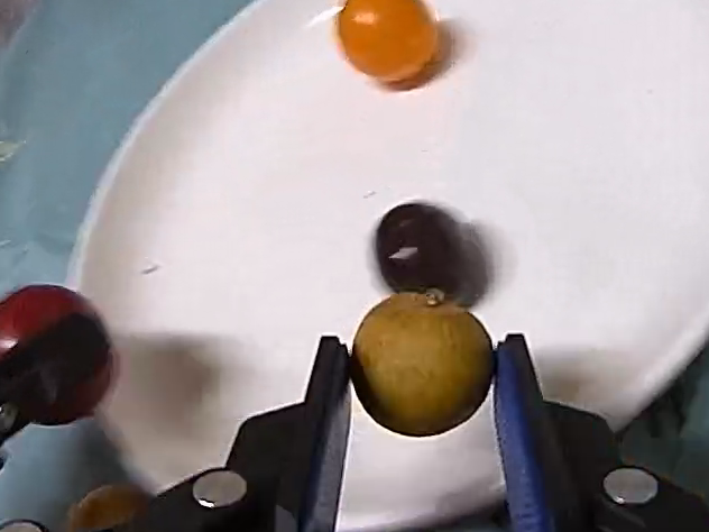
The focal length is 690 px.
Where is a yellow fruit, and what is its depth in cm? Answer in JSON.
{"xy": [420, 349], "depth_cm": 11.4}
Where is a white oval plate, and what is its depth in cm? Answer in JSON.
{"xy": [606, 116], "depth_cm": 21.2}
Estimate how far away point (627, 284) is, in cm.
17.1
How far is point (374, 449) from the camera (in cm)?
17.1
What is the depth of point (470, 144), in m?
0.23
